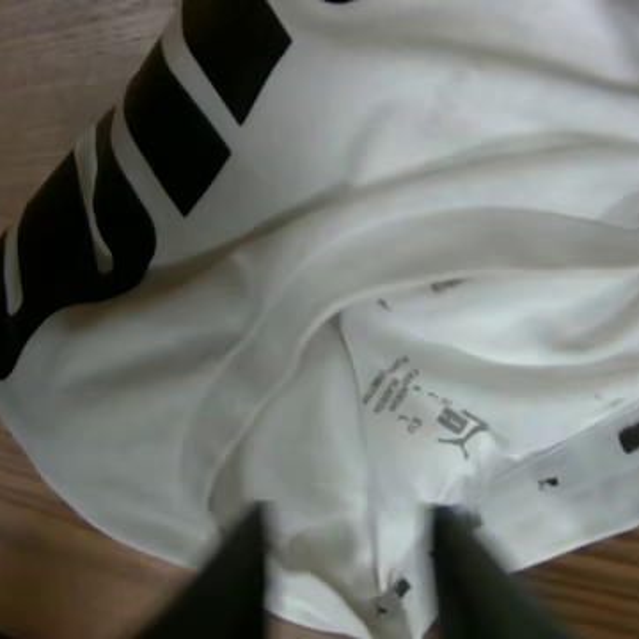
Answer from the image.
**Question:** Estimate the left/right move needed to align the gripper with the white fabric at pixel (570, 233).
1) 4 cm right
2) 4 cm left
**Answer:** 1

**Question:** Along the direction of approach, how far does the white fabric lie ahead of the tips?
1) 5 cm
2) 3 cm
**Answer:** 2

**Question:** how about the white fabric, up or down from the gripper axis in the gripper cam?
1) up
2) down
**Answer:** 1

